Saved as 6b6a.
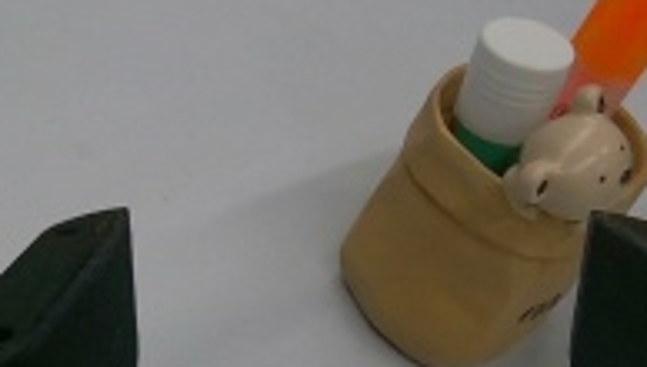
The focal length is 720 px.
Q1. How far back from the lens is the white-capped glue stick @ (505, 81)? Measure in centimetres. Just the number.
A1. 19.3

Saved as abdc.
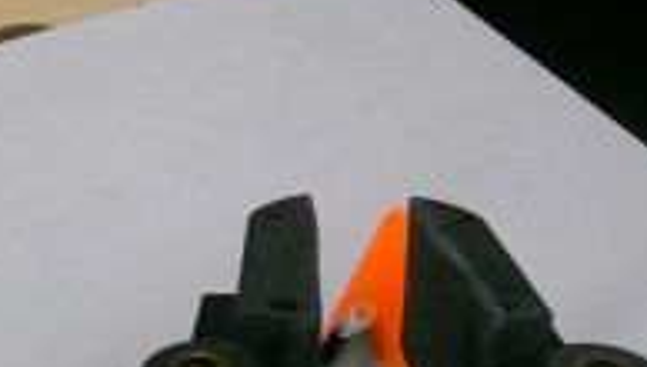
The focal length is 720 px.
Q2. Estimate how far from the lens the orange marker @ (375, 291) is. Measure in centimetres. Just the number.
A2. 14.2

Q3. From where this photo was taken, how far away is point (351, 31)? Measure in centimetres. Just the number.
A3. 42.6

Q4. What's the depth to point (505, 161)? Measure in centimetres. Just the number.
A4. 38.1

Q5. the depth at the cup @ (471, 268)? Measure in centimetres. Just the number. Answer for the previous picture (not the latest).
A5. 21.1

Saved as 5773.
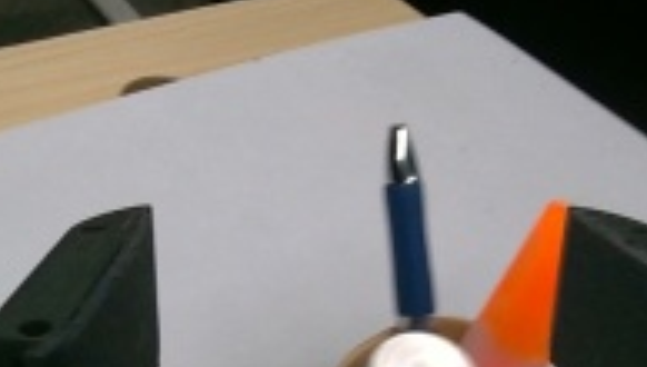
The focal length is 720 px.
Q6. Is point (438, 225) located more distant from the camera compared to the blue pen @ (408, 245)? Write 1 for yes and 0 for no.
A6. 1

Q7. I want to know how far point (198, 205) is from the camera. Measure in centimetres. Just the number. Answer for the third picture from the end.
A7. 26.6

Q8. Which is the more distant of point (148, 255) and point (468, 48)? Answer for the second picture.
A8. point (468, 48)

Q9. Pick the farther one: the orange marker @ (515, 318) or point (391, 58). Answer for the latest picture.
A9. point (391, 58)

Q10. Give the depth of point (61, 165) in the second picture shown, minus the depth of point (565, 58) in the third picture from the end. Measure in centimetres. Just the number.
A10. 11.2

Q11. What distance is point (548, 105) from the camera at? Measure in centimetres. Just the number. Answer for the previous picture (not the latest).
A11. 42.5

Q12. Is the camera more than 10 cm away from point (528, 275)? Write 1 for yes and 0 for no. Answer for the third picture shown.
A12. 1

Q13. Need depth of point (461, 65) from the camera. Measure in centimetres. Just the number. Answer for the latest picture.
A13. 49.4

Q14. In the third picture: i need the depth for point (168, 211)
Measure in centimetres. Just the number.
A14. 33.5

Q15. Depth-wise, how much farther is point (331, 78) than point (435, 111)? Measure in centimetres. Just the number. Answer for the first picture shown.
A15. 13.7

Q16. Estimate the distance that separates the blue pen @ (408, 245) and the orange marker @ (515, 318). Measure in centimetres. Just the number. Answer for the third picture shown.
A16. 3.5

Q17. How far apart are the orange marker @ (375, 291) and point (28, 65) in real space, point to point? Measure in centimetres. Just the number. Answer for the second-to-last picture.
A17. 26.1

